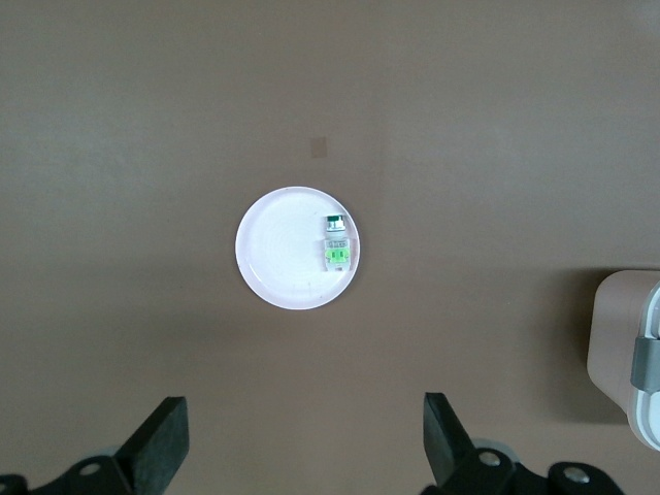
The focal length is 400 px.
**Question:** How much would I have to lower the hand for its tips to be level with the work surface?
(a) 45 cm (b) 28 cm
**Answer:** (a)

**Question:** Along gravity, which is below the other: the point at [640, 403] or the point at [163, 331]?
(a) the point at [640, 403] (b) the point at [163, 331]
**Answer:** (b)

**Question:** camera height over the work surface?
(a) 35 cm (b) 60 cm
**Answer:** (b)

